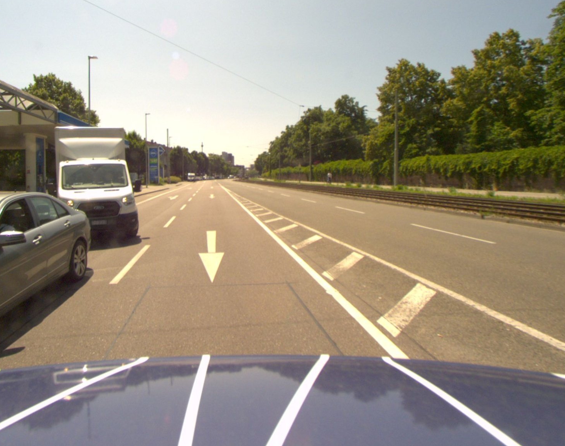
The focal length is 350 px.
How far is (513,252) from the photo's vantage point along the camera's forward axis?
8641 mm

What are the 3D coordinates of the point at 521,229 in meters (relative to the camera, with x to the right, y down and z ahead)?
(6.62, 0.07, 11.97)

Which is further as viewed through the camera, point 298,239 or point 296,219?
point 296,219

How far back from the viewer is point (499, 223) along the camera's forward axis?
1278 centimetres

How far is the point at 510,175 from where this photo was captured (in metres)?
28.6

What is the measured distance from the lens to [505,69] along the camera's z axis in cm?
3571

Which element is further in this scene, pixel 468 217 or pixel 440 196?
pixel 440 196

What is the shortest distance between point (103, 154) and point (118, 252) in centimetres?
376

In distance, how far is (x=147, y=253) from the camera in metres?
7.57

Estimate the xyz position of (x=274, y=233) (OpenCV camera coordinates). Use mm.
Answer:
(-325, 265, 10279)

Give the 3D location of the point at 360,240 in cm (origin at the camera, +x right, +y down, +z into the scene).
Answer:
(179, 39, 938)

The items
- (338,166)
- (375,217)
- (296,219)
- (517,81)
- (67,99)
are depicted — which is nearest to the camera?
(296,219)

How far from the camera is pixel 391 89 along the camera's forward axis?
149ft

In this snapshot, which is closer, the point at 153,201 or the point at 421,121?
the point at 153,201

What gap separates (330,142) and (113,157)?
62954mm

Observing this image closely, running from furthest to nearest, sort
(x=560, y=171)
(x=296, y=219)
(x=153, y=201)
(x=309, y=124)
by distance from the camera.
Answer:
(x=309, y=124) → (x=560, y=171) → (x=153, y=201) → (x=296, y=219)

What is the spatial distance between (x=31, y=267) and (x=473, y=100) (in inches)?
1700

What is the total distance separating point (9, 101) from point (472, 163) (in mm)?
33378

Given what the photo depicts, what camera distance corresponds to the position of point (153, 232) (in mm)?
10323

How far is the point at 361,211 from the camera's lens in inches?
647

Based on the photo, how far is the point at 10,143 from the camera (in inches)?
1029

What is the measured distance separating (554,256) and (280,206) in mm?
11489

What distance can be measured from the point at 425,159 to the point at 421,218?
1020 inches
